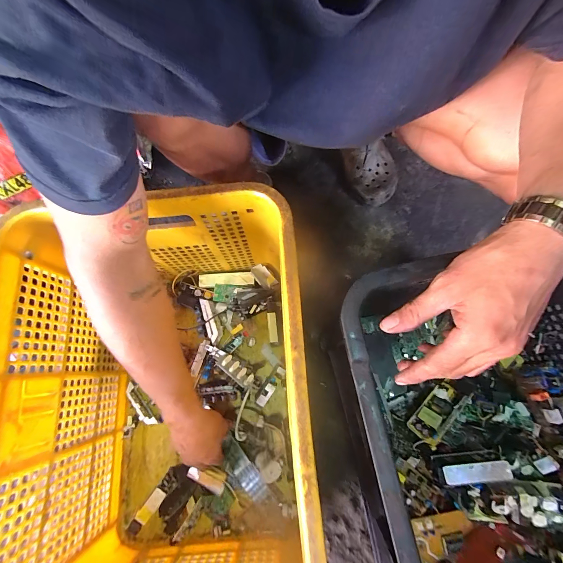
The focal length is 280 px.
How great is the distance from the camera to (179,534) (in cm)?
45.4

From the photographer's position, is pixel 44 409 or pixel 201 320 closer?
pixel 44 409

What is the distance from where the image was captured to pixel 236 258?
52.3 centimetres

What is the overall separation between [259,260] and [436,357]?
37.4 cm

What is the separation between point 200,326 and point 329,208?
40.1 centimetres

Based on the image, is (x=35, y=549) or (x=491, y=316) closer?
(x=491, y=316)

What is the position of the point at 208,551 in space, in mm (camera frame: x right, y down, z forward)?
(-117, 431, 446)

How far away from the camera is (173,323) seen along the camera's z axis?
1.175 feet

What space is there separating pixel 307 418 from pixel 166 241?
1.057ft

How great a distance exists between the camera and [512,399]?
0.428m

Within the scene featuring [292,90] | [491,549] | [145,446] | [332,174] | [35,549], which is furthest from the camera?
[332,174]

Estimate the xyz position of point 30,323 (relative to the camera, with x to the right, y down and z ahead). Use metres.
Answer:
(-0.319, 0.053, 0.357)

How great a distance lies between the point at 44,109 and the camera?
0.172m

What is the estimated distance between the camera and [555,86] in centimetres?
23.4

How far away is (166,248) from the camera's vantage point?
1.482 ft

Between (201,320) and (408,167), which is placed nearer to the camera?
(201,320)

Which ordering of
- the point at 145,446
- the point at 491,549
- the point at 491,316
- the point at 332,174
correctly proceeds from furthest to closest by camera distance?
1. the point at 332,174
2. the point at 145,446
3. the point at 491,549
4. the point at 491,316

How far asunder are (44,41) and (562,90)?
0.360 meters

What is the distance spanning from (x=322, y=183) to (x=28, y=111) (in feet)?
1.941

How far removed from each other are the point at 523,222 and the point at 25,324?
20.54 inches

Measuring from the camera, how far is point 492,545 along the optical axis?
1.206 ft

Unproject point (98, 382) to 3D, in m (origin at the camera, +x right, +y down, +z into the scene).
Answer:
(-0.307, 0.170, 0.471)

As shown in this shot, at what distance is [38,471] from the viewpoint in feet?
1.123
